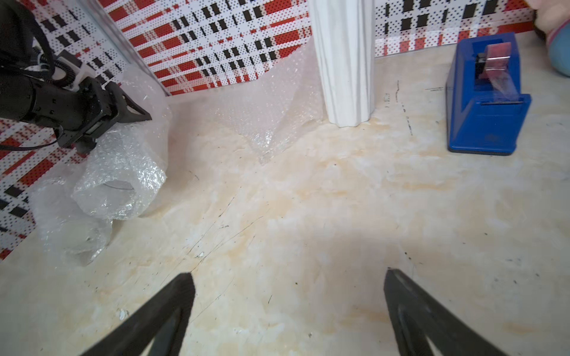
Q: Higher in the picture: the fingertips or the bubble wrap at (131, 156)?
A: the bubble wrap at (131, 156)
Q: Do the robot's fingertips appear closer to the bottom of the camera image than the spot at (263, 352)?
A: no
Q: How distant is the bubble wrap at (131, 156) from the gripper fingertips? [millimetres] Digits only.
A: 346
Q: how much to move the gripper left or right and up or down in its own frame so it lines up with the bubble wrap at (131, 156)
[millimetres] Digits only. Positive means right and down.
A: (-252, 30)
